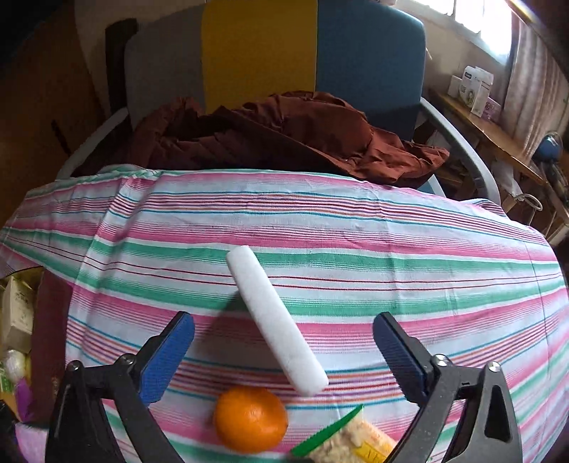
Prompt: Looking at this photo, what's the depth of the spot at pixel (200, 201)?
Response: The depth is 23.7 centimetres.

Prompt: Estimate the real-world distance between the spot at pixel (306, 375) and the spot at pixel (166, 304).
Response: About 13.9 centimetres.

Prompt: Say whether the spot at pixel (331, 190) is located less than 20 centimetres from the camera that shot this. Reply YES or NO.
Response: NO

